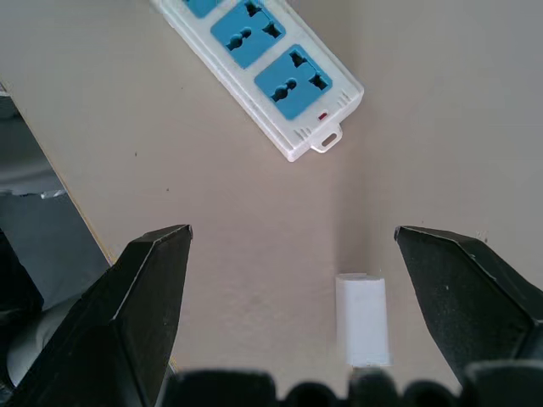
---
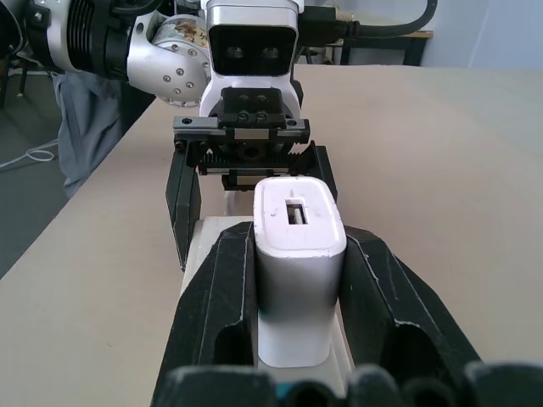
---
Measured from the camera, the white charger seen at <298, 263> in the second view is 0.078 m away.
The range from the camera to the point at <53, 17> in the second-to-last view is 0.234 m.
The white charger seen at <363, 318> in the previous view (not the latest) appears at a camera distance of 0.181 m.
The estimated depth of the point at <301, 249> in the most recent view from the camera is 0.079 m.
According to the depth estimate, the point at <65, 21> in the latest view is 0.229 m from the camera.
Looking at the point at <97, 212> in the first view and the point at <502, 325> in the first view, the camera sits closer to the point at <502, 325> in the first view.
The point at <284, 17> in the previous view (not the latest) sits 0.203 m from the camera.
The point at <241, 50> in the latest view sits 0.166 m from the camera.
